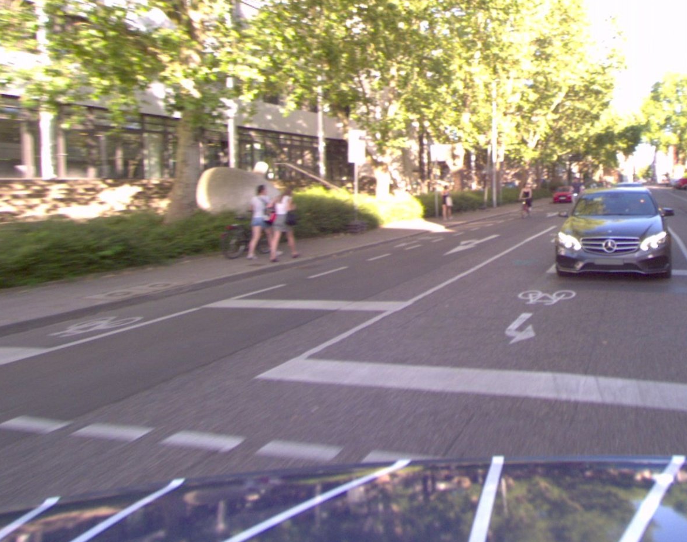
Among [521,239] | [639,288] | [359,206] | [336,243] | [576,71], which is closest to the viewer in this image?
[639,288]

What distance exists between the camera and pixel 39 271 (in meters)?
10.8

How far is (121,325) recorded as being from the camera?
871 centimetres

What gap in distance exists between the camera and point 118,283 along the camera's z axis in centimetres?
1168

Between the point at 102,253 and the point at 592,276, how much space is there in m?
8.98

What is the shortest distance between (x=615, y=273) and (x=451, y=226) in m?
14.0

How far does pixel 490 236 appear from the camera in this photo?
56.3ft

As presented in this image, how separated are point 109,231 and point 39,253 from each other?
9.07ft

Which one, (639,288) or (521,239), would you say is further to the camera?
(521,239)

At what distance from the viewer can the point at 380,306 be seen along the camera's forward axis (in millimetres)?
8163

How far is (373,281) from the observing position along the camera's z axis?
34.2 feet

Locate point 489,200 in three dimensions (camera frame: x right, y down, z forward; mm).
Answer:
(10682, -5001, 37543)

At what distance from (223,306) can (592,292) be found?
18.9ft

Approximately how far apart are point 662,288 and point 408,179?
114ft

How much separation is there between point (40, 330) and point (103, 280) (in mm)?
3239

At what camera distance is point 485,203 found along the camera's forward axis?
106 feet

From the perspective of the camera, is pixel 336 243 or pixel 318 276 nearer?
pixel 318 276

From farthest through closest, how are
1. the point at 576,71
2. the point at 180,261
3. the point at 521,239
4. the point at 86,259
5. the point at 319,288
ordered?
the point at 576,71
the point at 521,239
the point at 180,261
the point at 86,259
the point at 319,288

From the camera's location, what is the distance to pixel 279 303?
9207 millimetres

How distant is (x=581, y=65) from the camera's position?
38.4 metres

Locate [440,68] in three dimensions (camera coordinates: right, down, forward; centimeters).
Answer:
(428, -901, 2273)

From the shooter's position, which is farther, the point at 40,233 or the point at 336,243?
the point at 336,243

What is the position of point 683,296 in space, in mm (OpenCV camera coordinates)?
(4883, 458, 6861)
